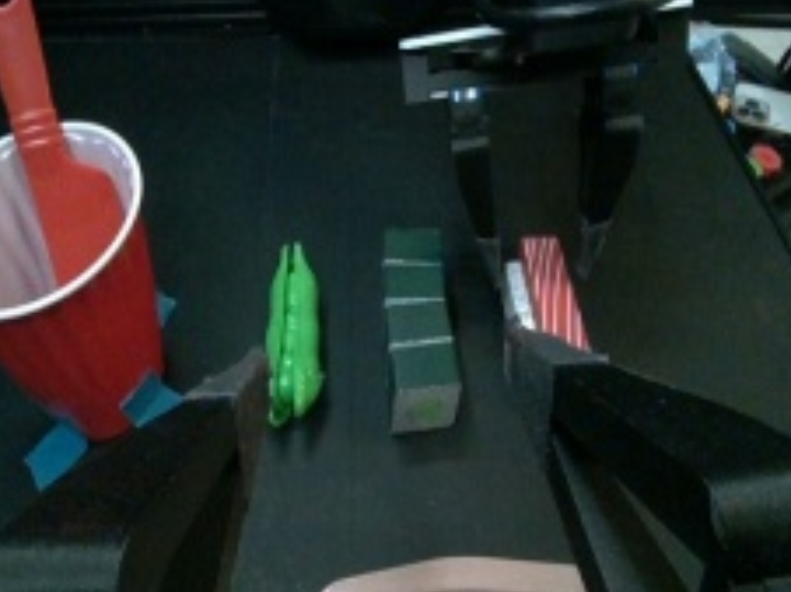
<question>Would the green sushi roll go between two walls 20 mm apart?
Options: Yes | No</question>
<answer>No</answer>
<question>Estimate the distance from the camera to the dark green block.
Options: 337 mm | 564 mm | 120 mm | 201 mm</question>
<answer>337 mm</answer>
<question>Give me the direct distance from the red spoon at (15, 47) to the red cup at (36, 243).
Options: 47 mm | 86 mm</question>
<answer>86 mm</answer>
